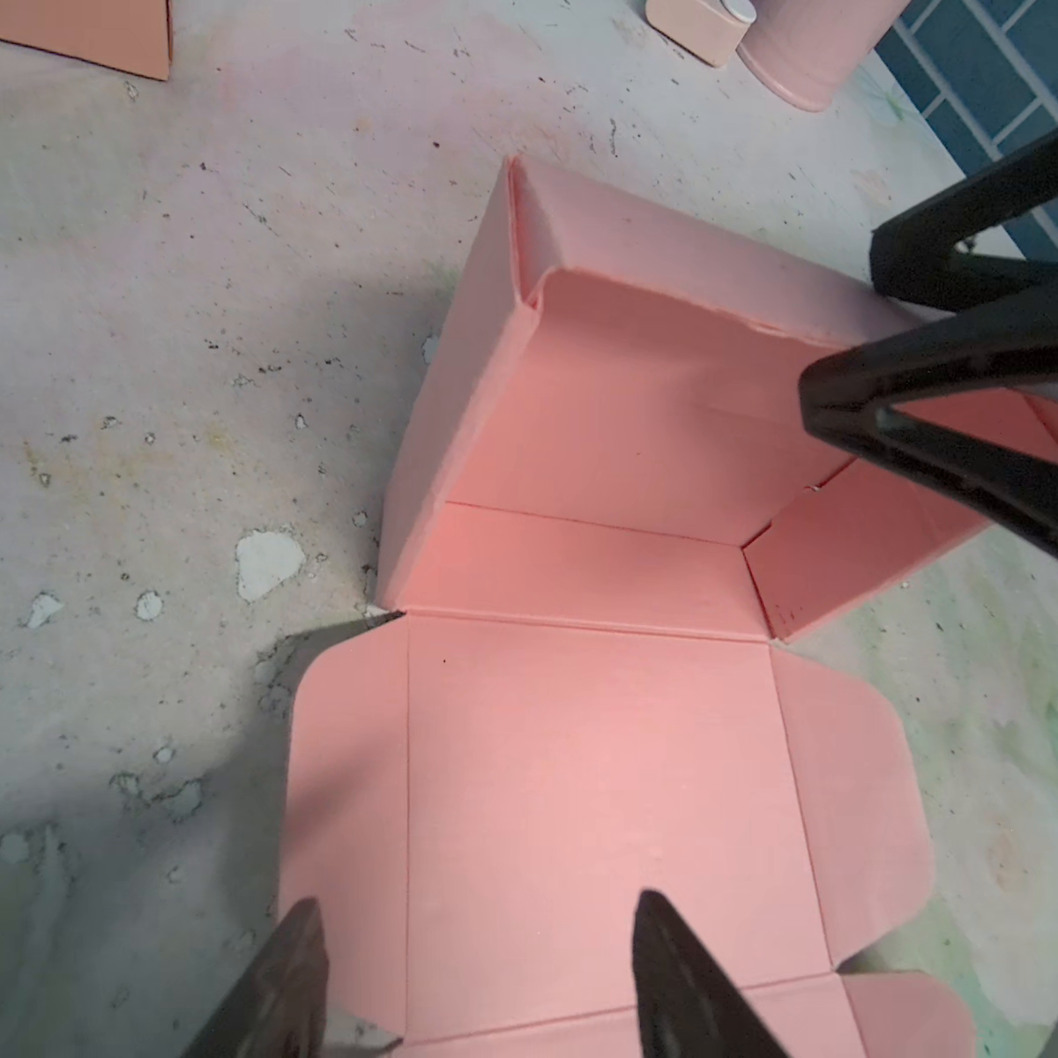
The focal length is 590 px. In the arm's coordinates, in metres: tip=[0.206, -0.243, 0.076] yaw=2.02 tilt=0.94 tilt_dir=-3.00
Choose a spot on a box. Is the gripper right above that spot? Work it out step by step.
Box: pixel (596, 778)
Where the gripper would land: (372, 900)
Error right in the image ≈ 0.067 m
Error up in the image ≈ 0.029 m
Image right, in the arm's axes = (cos(yaw), sin(yaw)) = (cos(2.02), sin(2.02)) = (-0.434, 0.901)
Image up, in the arm's axes = (-sin(yaw), cos(yaw)) = (-0.901, -0.434)
Move = error right · image right + error up · image up = 0.067 · (-0.434, 0.901) + 0.029 · (-0.901, -0.434) = (-0.055, 0.048) m
Goal = tip + move = (0.206, -0.243) + (-0.055, 0.048) = (0.151, -0.195) m
Length of the move = √((-0.055)² + 0.048²) = 0.073 m
Lined up (within 0.02 m)? 0.073 ≥ 0.02, so no
